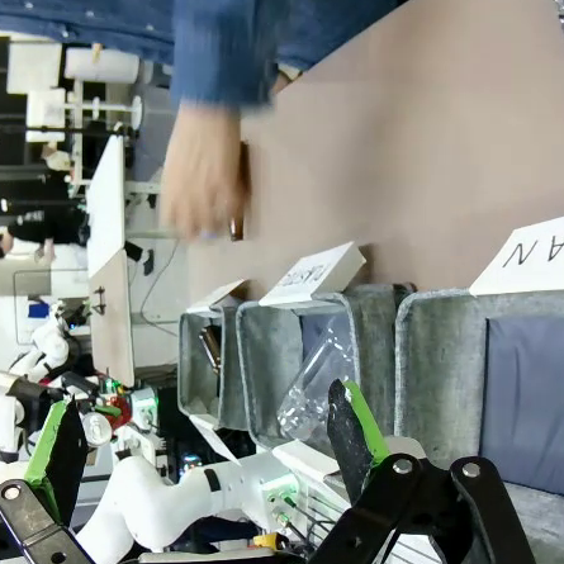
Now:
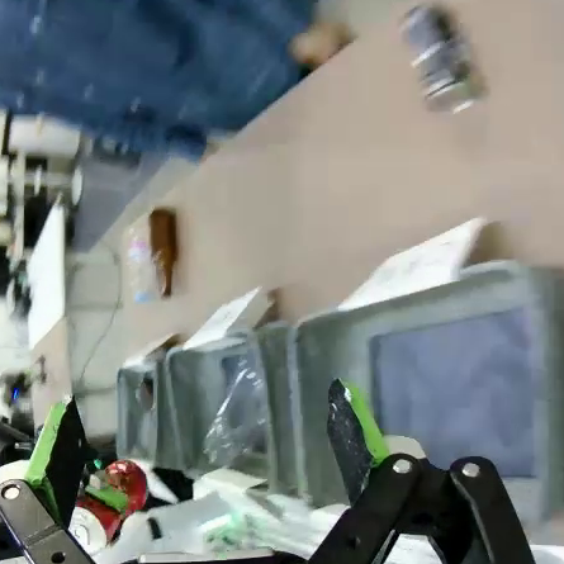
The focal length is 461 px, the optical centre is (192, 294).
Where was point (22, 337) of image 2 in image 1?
[81, 264]
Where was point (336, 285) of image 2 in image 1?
[446, 251]
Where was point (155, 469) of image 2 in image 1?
[218, 429]
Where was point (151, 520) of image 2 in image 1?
[209, 471]
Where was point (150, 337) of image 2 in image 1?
[218, 284]
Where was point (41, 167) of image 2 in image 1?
[98, 96]
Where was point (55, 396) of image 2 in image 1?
[114, 326]
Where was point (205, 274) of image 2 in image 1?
[284, 217]
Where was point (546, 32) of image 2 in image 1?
out of view
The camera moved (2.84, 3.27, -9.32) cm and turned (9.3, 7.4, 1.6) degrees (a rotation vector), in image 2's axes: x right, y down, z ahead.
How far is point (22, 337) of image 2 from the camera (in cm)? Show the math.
Match in image 1: (81, 264)
Lens distortion: too large to triangulate
Depth ≈ 592.6 cm
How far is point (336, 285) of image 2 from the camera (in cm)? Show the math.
Match in image 1: (446, 251)
Lens distortion: too large to triangulate
Depth ≈ 57.2 cm
